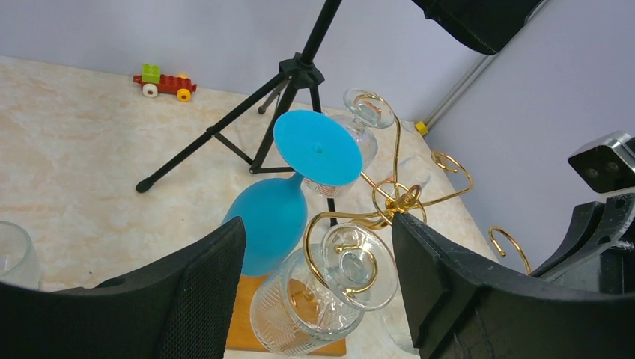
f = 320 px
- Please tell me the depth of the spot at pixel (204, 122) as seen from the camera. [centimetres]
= 68.5
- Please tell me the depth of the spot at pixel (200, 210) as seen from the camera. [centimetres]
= 55.6
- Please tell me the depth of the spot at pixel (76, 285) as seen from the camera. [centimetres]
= 41.3
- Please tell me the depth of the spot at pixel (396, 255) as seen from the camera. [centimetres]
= 14.0
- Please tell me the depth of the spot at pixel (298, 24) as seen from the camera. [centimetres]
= 69.5
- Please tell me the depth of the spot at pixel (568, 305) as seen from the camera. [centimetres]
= 4.6
